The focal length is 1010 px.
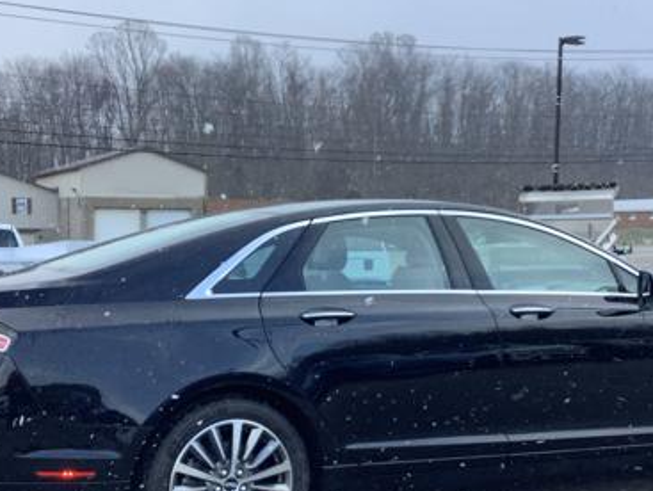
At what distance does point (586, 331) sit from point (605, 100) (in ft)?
177

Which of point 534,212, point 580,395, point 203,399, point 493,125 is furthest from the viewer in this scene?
point 493,125

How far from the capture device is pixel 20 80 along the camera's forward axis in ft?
159

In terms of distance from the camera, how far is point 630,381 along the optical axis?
515cm

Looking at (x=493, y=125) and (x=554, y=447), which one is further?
(x=493, y=125)

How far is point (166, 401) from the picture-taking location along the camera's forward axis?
4.11 m

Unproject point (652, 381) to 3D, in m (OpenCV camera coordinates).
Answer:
(1.70, 0.71, 5.23)

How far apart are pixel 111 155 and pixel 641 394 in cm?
5066

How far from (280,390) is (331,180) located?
4605 centimetres

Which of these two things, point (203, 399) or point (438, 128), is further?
point (438, 128)

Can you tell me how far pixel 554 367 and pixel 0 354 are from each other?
2591 millimetres

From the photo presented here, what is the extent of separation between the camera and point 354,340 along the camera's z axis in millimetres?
4499

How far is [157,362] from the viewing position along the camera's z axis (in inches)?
163

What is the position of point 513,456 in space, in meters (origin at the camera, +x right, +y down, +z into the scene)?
(0.90, 1.02, 4.84)

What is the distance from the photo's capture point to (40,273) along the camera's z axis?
459 cm

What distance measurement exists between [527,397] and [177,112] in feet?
159

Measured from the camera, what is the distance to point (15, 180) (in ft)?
194

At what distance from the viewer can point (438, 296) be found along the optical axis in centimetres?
478

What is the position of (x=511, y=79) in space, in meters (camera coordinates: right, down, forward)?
(9.81, -8.81, 53.57)

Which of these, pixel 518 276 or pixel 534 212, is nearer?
pixel 518 276

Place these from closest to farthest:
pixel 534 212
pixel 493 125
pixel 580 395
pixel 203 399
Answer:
pixel 203 399
pixel 580 395
pixel 534 212
pixel 493 125

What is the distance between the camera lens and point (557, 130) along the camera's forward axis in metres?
31.6

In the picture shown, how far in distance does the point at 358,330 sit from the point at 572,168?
176 ft
